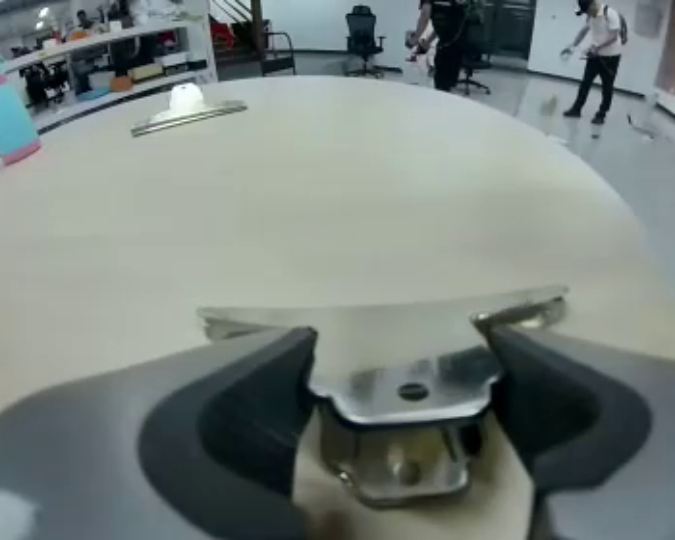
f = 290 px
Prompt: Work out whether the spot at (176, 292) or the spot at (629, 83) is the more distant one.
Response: The spot at (629, 83)

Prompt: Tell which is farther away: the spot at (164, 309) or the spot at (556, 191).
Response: The spot at (556, 191)

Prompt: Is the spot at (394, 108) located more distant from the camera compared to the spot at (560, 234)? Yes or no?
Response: Yes

